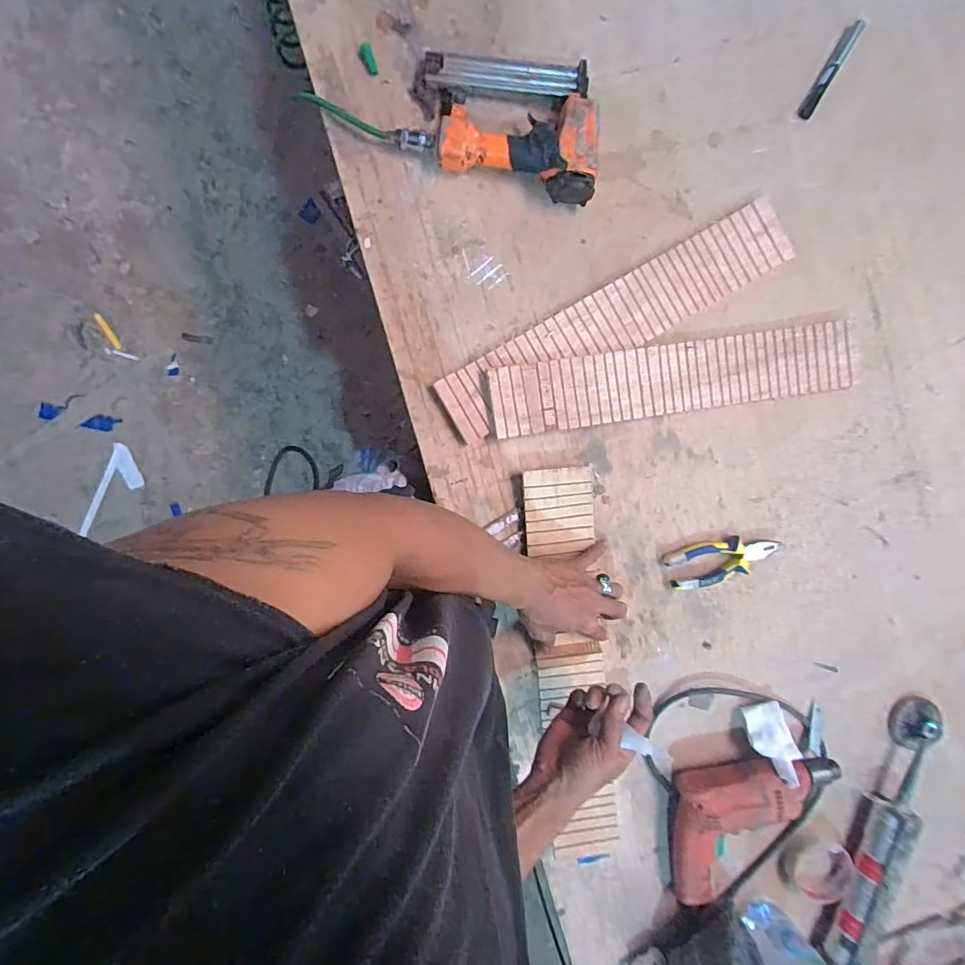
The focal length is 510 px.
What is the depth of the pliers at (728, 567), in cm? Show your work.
Edges: (666, 567), (781, 543)
Physical size across the line of sight ≈ 16.1 cm
Size in pixels = √((781 − 666)² + (567 − 543)²) = 117 px
Depth = focal length × physical size / size in pixels = 510 × 16.1 / 117 = 70.2 cm
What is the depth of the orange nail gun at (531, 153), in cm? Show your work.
Edges: (421, 108), (596, 108)
Physical size across the line of sight ≈ 21.8 cm
Size in pixels = 596 − 421 = 175 px
Depth = focal length × physical size / size in pixels = 510 × 21.8 / 175 = 63.5 cm
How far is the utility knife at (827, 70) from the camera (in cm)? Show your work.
Edges: (860, 19), (799, 120)
Physical size across the line of sight ≈ 15.9 cm
Size in pixels = √((860 − 799)² + (120 − 19)²) = 118 px
Depth = focal length × physical size / size in pixels = 510 × 15.9 / 118 = 68.7 cm
